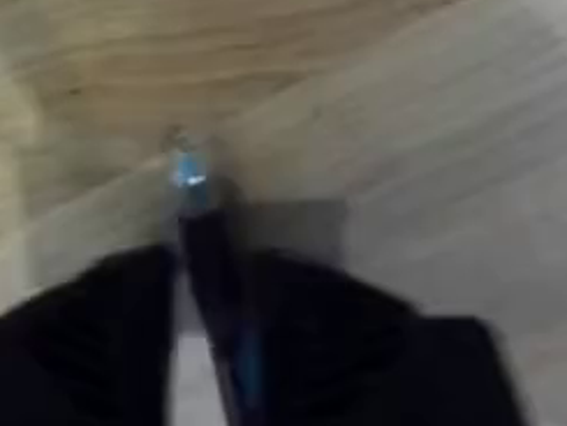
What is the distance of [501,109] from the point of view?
188 millimetres

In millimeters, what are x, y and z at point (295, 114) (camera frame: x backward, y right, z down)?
(-186, 2, -22)

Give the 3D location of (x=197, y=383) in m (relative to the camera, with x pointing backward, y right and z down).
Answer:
(-0.223, -0.023, 0.045)

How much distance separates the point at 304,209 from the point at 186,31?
0.050 meters

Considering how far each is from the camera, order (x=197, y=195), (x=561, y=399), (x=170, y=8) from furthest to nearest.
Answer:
(x=561, y=399) > (x=197, y=195) > (x=170, y=8)

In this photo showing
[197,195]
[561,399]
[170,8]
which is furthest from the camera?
[561,399]

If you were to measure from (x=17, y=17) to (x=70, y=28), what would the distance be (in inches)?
0.44

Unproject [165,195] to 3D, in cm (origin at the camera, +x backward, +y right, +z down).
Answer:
(-19.6, -2.8, -0.4)

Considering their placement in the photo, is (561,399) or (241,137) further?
(561,399)

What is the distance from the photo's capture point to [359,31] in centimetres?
17.7

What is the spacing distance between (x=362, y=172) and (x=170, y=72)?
49 mm

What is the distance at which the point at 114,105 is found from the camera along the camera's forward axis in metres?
0.182

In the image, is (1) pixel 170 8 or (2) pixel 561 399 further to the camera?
(2) pixel 561 399

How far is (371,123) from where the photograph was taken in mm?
188

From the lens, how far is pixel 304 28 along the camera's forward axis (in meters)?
0.176

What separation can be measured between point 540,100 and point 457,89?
0.018 meters

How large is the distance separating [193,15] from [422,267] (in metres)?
0.083

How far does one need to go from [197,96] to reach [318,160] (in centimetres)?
3.1

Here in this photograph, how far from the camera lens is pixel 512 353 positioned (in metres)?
0.224

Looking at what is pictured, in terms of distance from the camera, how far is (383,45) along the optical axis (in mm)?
179

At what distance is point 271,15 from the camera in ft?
0.569

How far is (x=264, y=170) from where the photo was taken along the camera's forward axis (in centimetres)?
19.2
